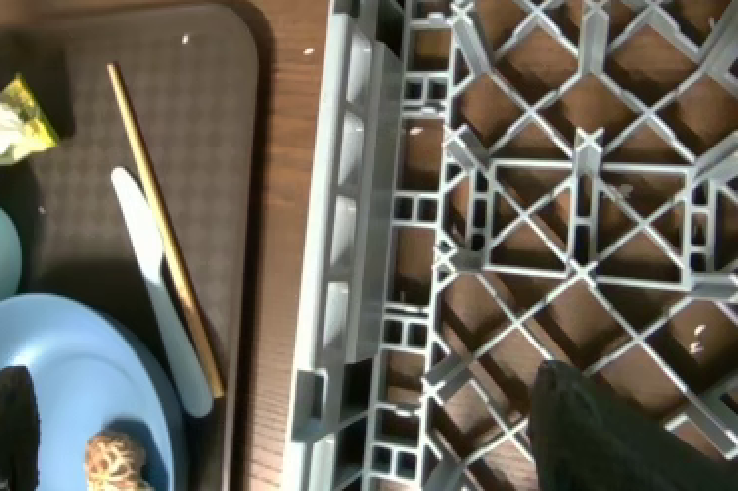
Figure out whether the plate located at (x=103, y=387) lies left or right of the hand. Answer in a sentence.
Measured against the claw, the plate located at (x=103, y=387) lies left.
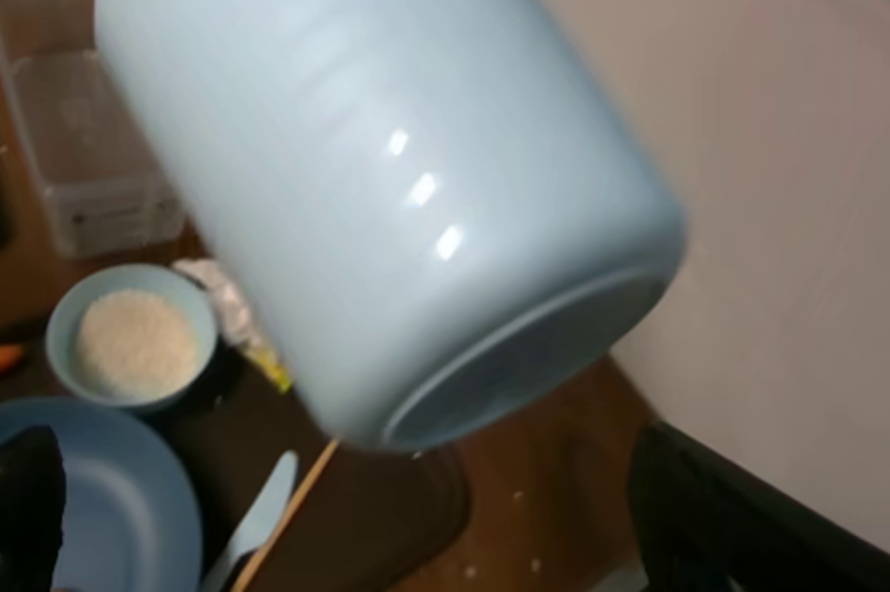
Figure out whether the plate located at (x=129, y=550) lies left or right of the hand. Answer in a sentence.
Measured against the claw, the plate located at (x=129, y=550) lies left.
